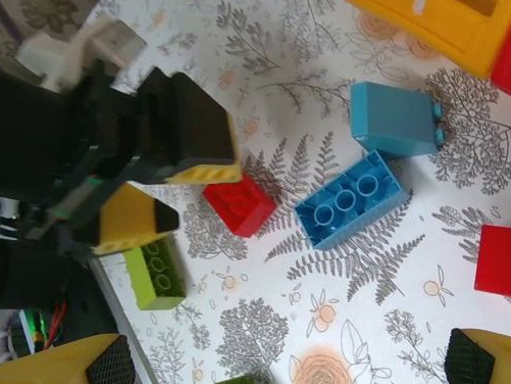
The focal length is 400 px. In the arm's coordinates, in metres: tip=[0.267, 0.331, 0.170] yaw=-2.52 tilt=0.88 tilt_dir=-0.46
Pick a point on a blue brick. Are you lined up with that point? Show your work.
Blue brick: at (366, 191)
Spot straight below the gripper: (425, 332)
Gap right in the image ≈ -0.021 m
Gap up in the image ≈ 0.081 m
Image right, in the arm's axes = (cos(yaw), sin(yaw)) = (cos(-2.52), sin(-2.52)) = (-0.813, -0.582)
Image up, in the arm's axes = (-sin(yaw), cos(yaw)) = (0.582, -0.813)
Move = gap right × image right + gap up × image up = -0.021 × (-0.813, -0.582) + 0.081 × (0.582, -0.813) = (0.064, -0.054) m
Goal = tip + move = (0.267, 0.331) + (0.064, -0.054) = (0.331, 0.277) m
Length of the move = √(0.064² + (-0.054)²) = 0.084 m
Lined up (within 0.02 m)? 0.084 ≥ 0.02, so no
